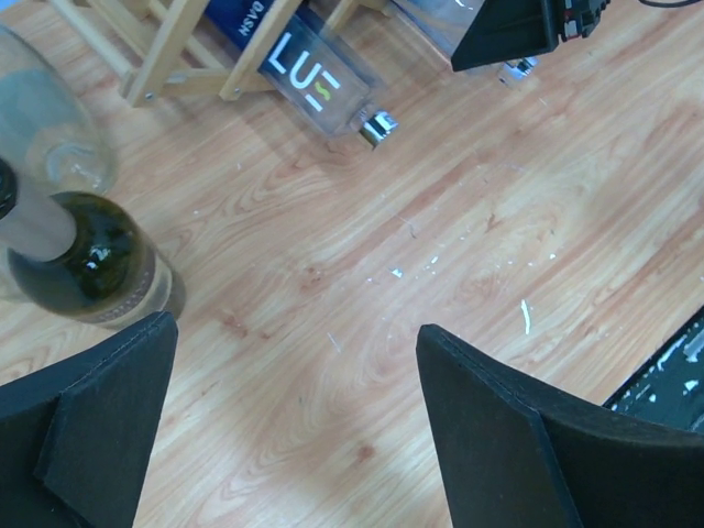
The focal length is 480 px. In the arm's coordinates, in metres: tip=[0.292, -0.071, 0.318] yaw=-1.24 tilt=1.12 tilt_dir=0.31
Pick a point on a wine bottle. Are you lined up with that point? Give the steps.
Wine bottle: at (91, 270)
Spot straight below the gripper: (282, 369)
Gap right in the image ≈ -0.106 m
Gap up in the image ≈ 0.042 m
Image right, in the arm's axes = (cos(yaw), sin(yaw)) = (cos(-1.24), sin(-1.24)) = (0.325, -0.946)
Image up, in the arm's axes = (-sin(yaw), cos(yaw)) = (0.946, 0.325)
Move = gap right * image right + gap up * image up = -0.106 * (0.325, -0.946) + 0.042 * (0.946, 0.325) = (0.005, 0.114) m
New position = tip + move = (0.292, -0.071) + (0.005, 0.114) = (0.297, 0.043) m
Length of the move = sqrt(0.005^2 + 0.114^2) = 0.114 m
Lined up (within 0.02 m)? 0.114 >= 0.02, so no
